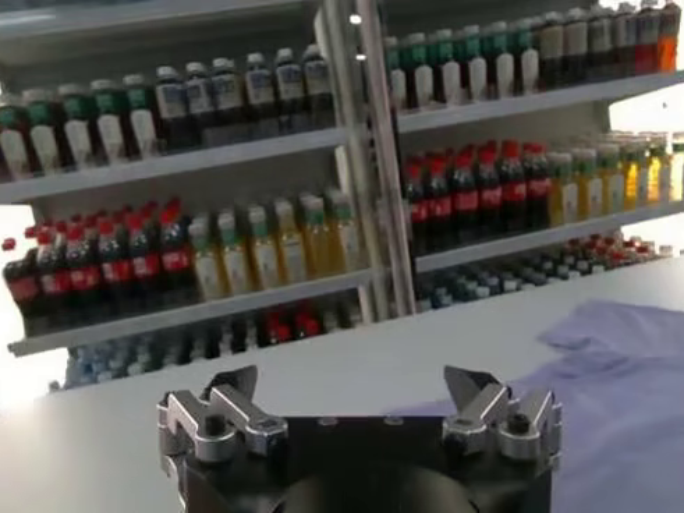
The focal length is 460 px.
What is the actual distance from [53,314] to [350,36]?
0.973 metres

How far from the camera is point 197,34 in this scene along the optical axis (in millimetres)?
1227

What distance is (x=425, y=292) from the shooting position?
1403 millimetres

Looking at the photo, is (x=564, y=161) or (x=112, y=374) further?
(x=564, y=161)

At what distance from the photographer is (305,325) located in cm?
119.5

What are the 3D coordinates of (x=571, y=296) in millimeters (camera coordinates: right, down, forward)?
(314, 54, 638)

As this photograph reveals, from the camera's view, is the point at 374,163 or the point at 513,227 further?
the point at 513,227

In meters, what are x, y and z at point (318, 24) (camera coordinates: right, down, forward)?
(-0.062, -0.593, 1.181)

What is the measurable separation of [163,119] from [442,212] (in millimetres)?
723

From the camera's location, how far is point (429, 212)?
3.954 feet

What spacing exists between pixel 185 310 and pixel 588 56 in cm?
124.2

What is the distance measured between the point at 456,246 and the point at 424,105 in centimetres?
37.2

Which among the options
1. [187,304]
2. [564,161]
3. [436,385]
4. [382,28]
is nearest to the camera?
[436,385]

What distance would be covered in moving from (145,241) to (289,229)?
343mm

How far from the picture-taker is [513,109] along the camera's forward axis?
1197mm

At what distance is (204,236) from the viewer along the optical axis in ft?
3.604

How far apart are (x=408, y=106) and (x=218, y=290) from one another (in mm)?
673

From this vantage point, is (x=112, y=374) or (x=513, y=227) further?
(x=513, y=227)

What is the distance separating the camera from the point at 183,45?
1292 mm

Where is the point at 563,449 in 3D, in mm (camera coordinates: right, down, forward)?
(171, 149, 359)

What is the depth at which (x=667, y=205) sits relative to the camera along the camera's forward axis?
131.2cm

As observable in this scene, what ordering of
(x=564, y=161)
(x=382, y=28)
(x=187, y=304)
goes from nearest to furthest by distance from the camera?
(x=382, y=28), (x=187, y=304), (x=564, y=161)

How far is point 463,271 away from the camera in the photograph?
4.751ft
